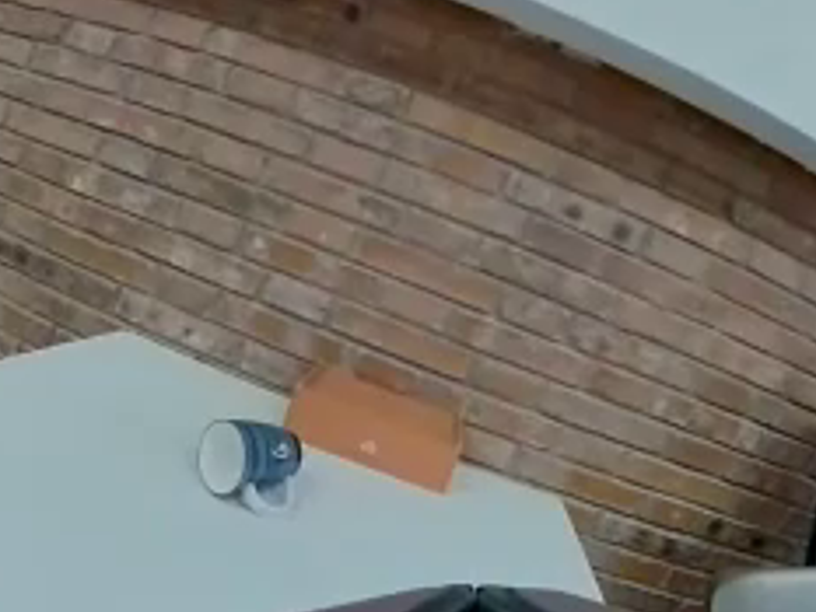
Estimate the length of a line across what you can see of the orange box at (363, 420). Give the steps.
Real size ≈ 22.4 cm
Edges: (297, 397), (455, 453)
Size in the image = sqrt((455 - 297)^2 + (453 - 397)^2) = 168 px
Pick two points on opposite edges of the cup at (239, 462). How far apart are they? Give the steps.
Real size ≈ 10.1 cm
Edges: (197, 453), (293, 475)
Size in the image = sqrt((293 - 197)^2 + (475 - 453)^2) = 98 px
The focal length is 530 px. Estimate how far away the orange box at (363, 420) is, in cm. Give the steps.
Depth = focal length * real size / size in the image = 530 * 22.4 / 168 = 70.7 cm
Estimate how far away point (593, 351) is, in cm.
82.2
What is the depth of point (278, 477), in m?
0.520
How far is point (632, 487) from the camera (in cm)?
85.3
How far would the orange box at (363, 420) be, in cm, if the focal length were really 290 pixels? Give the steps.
Depth = focal length * real size / size in the image = 290 * 22.4 / 168 = 38.7 cm
